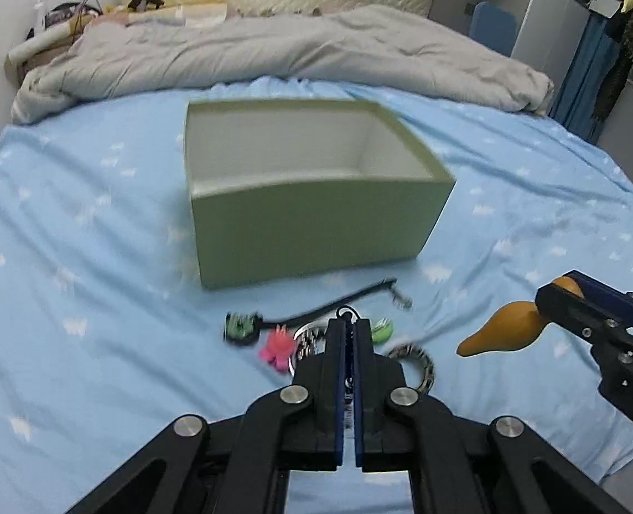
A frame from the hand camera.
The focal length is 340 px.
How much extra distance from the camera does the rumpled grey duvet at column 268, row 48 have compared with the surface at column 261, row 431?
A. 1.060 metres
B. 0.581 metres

B

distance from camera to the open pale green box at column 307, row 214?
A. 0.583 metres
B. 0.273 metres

B

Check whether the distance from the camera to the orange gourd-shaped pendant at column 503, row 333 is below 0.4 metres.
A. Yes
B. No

A

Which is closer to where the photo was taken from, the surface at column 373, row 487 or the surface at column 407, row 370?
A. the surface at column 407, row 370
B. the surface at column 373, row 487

B

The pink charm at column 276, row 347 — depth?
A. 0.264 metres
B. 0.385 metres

A

